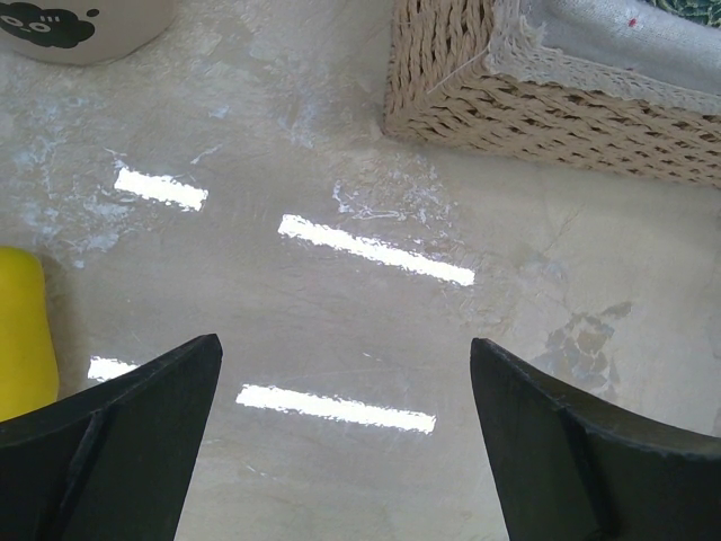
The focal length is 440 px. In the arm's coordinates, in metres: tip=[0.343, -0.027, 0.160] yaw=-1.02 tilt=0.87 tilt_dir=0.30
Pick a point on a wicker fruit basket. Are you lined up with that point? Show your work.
Wicker fruit basket: pixel (444, 100)
Where the gripper would land if lowered straight down: (289, 308)
Gap right in the picture ≈ 0.070 m
Gap up in the picture ≈ 0.116 m
Picture right, in the arm's axes = (cos(yaw), sin(yaw)) = (cos(-1.02), sin(-1.02)) = (0.523, -0.852)
Picture up, in the arm's axes = (-sin(yaw), cos(yaw)) = (0.852, 0.523)
Move = gap right × picture right + gap up × picture up = 0.070 × (0.523, -0.852) + 0.116 × (0.852, 0.523) = (0.135, 0.001) m
New position = tip + move = (0.343, -0.027) + (0.135, 0.001) = (0.478, -0.026) m
Distance to move = √(0.135² + 0.001²) = 0.135 m
Lined up (within 0.02 m)? 0.135 ≥ 0.02, so no
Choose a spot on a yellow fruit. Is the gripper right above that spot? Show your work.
Yellow fruit: pixel (28, 366)
Where the gripper would land if lowered straight down: (289, 308)
Gap right in the picture ≈ -0.133 m
Gap up in the picture ≈ -0.023 m
Picture right, in the arm's axes = (cos(yaw), sin(yaw)) = (cos(-1.02), sin(-1.02)) = (0.523, -0.852)
Picture up, in the arm's axes = (-sin(yaw), cos(yaw)) = (0.852, 0.523)
Move = gap right × picture right + gap up × picture up = -0.133 × (0.523, -0.852) + (-0.023) × (0.852, 0.523) = (-0.089, 0.101) m
New position = tip + move = (0.343, -0.027) + (-0.089, 0.101) = (0.254, 0.074) m
Distance to move = √((-0.089)² + 0.101²) = 0.135 m
Lined up (within 0.02 m)? 0.135 ≥ 0.02, so no
